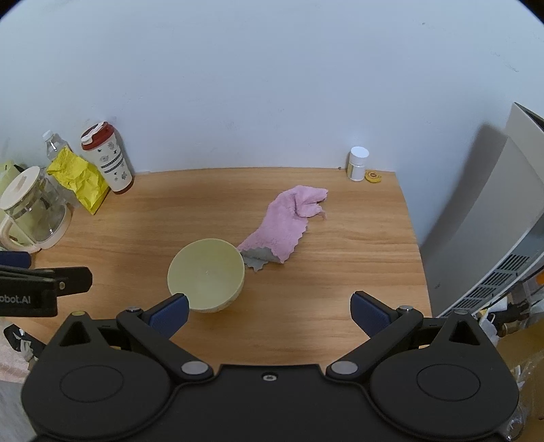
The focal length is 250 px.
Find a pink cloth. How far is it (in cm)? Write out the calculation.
Position in the image: (282, 227)
Edge pixels: (268, 208), (301, 236)
Size in the image = √((301 - 268)² + (236 - 208)²) = 43 px
True size ≈ 7.8 cm
Distance from the camera = focal length · true size / size in the image = 250 · 7.8 / 43 = 45.3 cm
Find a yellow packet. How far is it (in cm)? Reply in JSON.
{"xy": [74, 172], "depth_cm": 46.9}
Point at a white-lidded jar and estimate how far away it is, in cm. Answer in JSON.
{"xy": [357, 154], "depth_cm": 46.1}
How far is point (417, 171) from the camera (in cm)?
49.2
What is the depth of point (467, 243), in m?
0.418
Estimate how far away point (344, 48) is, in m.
0.313
